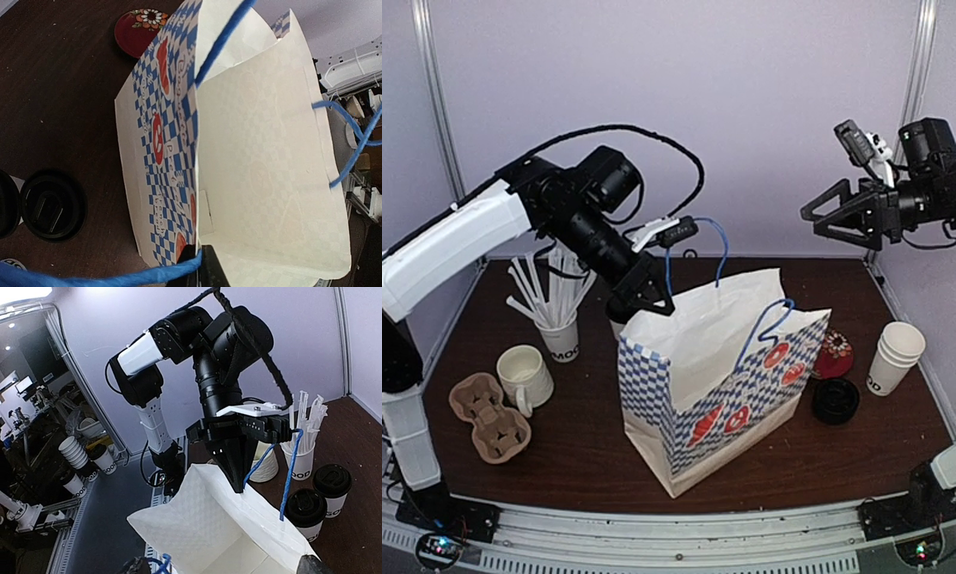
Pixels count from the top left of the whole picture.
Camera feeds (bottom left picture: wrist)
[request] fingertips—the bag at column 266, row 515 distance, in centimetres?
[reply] Estimated at 20.1 centimetres.
